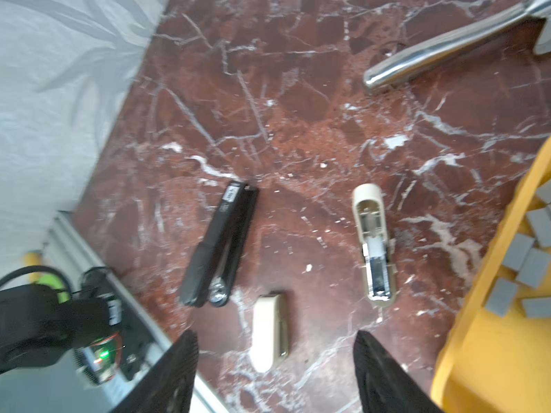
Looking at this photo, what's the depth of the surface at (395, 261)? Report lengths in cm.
22.7 cm.
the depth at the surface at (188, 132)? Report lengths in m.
0.394 m.
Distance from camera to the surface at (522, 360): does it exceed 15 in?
No.
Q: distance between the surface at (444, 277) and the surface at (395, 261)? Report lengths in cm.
4.0 cm.
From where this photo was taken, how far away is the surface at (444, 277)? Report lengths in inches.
8.2 in.
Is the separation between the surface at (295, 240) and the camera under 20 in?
Yes.
